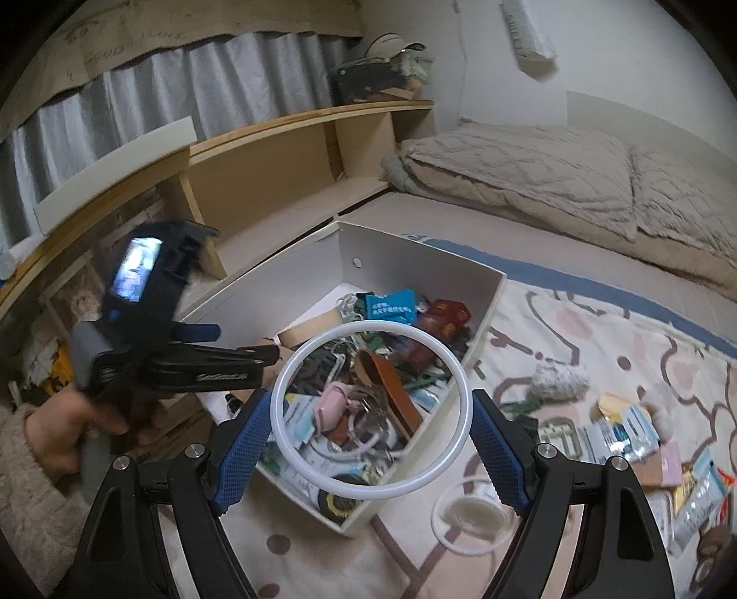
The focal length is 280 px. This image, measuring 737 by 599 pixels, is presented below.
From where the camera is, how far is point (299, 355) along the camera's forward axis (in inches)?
4.81

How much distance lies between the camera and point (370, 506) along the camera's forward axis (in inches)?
5.98

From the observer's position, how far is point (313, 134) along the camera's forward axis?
836mm

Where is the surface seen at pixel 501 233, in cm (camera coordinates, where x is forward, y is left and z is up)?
(61.3, -31.3, 20.1)

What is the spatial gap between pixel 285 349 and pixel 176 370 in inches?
6.65

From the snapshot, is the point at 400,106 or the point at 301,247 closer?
the point at 301,247

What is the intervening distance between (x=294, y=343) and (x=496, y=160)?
713 millimetres

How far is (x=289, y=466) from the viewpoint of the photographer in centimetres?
24.4

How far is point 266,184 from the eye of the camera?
30.43 inches

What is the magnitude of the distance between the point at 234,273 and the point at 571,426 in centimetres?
62.2

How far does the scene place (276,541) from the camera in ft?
0.631

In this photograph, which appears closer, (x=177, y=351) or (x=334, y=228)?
(x=177, y=351)

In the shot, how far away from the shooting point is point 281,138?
0.746 metres

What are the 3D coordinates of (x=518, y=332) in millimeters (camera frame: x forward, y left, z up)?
(363, -208, -21)

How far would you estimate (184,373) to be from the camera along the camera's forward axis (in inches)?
5.35

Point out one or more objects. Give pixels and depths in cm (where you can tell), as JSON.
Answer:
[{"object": "pink pouch", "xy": [334, 399], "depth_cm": 25.7}, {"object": "box", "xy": [415, 258], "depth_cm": 36.7}, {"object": "patterned blanket", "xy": [599, 332], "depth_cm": 31.7}, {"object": "thin white ring", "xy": [369, 496]}]

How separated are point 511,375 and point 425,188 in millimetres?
649

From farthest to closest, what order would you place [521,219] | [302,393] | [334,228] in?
1. [521,219]
2. [334,228]
3. [302,393]
